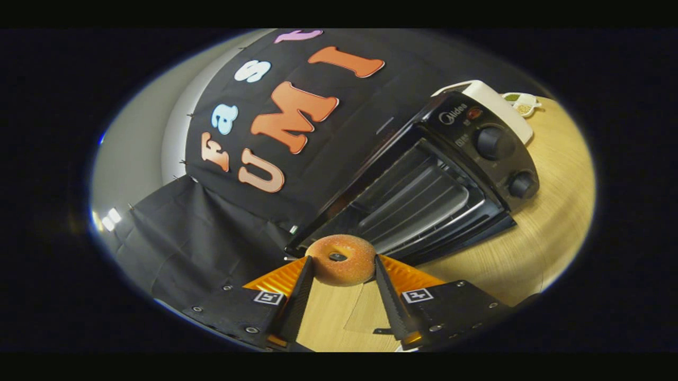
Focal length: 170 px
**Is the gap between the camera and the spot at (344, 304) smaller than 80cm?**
Yes.

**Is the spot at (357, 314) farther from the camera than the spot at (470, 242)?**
Yes.

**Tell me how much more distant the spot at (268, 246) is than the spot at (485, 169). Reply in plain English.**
Just about 90.8cm.

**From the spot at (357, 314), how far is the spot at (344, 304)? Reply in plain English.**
Somewhere around 8.1cm.

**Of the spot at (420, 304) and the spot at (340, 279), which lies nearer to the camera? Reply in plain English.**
The closer one is the spot at (420, 304).

